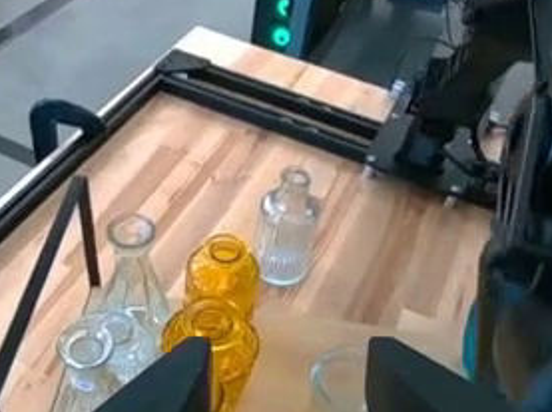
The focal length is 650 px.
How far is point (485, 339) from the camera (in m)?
0.29
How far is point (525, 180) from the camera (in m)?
0.26
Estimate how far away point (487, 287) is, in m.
0.28
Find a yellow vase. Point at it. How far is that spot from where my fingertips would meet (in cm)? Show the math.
Where the fingertips would meet: at (299, 366), depth: about 11.0 cm
Yellow vase: at (224, 265), depth: about 51.3 cm
Forward = object depth - fingertip depth = 51.3 - 11.0 = 40.3 cm
Right of the fingertips: about -2.2 cm
Down from the fingertips: about -1.0 cm
Total distance = sqrt(forward^2 + right^2 + down^2) = sqrt(40.3^2 + (-2.2)^2 + (-1.0)^2) = 40.4 cm
